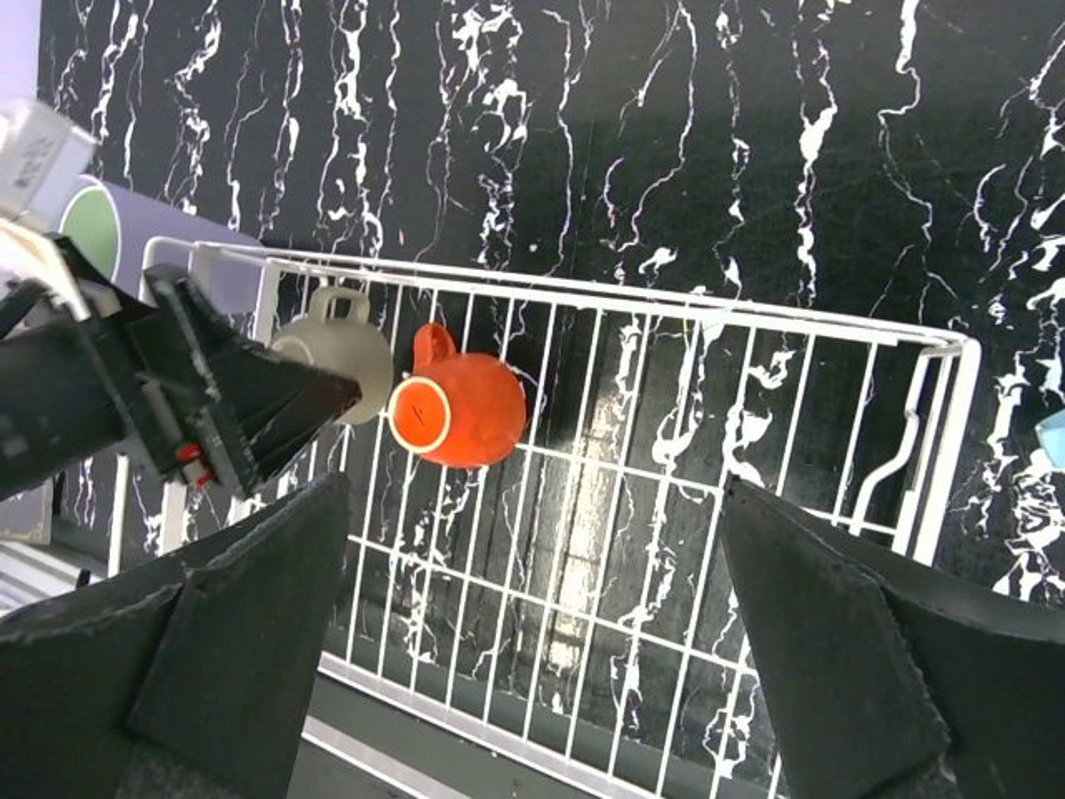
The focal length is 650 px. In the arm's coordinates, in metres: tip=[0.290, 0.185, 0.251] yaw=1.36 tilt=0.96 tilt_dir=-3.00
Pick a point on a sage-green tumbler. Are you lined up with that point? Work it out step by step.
Sage-green tumbler: pixel (100, 225)
Going straight down, the gripper lands at: (724, 445)
Error right in the image ≈ -0.378 m
Error up in the image ≈ 0.145 m
Image right, in the arm's axes = (cos(yaw), sin(yaw)) = (cos(1.36), sin(1.36)) = (0.209, 0.978)
Image up, in the arm's axes = (-sin(yaw), cos(yaw)) = (-0.978, 0.209)
Move = error right · image right + error up · image up = -0.378 · (0.209, 0.978) + 0.145 · (-0.978, 0.209) = (-0.221, -0.339) m
Goal = tip + move = (0.290, 0.185) + (-0.221, -0.339) = (0.069, -0.154) m
Length of the move = √((-0.221)² + (-0.339)²) = 0.405 m
Lined up (within 0.02 m)? 0.405 ≥ 0.02, so no
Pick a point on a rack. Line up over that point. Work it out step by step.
Rack: pixel (666, 297)
Going straight down, the gripper lands at: (724, 445)
Error right in the image ≈ -0.029 m
Error up in the image ≈ 0.084 m
Image right, in the arm's axes = (cos(yaw), sin(yaw)) = (cos(1.36), sin(1.36)) = (0.209, 0.978)
Image up, in the arm's axes = (-sin(yaw), cos(yaw)) = (-0.978, 0.209)
Move = error right · image right + error up · image up = -0.029 · (0.209, 0.978) + 0.084 · (-0.978, 0.209) = (-0.088, -0.011) m
Goal = tip + move = (0.290, 0.185) + (-0.088, -0.011) = (0.202, 0.174) m
Length of the move = √((-0.088)² + (-0.011)²) = 0.089 m
Lined up to begin with (within 0.02 m)? 0.089 ≥ 0.02, so no
